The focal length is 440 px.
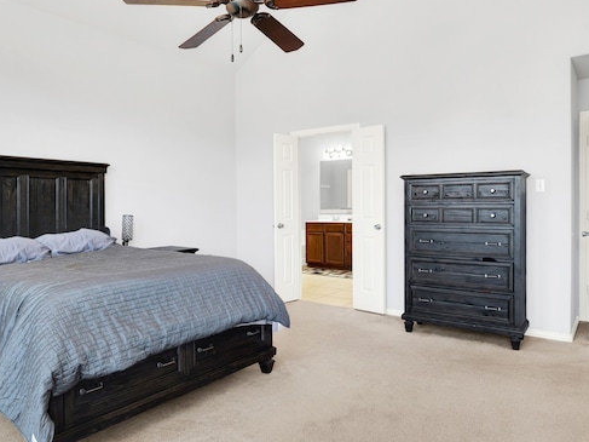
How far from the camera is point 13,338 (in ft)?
6.52

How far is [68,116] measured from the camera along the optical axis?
422 cm

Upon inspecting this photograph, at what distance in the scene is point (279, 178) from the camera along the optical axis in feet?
18.0

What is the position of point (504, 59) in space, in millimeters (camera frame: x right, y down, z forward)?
(1914, -1465, 4054)

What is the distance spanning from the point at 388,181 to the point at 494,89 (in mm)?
1321

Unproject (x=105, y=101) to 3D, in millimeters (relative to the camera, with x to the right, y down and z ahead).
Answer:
(-1981, -1255, 4536)

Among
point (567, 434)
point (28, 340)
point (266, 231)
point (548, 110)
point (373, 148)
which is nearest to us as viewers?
point (28, 340)

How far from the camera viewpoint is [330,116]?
5221 mm

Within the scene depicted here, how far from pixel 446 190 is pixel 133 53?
11.8ft

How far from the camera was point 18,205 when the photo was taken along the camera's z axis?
3774mm

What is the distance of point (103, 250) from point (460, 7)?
13.2ft

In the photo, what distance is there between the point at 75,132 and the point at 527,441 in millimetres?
4385

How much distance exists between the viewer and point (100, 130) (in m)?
4.49

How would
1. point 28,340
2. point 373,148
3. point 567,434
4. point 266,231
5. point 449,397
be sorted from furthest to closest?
point 266,231
point 373,148
point 449,397
point 567,434
point 28,340

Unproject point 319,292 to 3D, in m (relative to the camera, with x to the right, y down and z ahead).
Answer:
(0.35, 0.99, 6.03)

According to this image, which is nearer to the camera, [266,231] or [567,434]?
[567,434]

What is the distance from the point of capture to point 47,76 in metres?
4.06

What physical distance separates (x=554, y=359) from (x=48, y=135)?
4.74 metres

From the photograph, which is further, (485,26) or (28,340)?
(485,26)

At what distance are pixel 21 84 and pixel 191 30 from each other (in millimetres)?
1955

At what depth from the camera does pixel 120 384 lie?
217 centimetres

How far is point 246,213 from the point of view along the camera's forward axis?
19.7 ft

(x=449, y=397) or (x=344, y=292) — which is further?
(x=344, y=292)
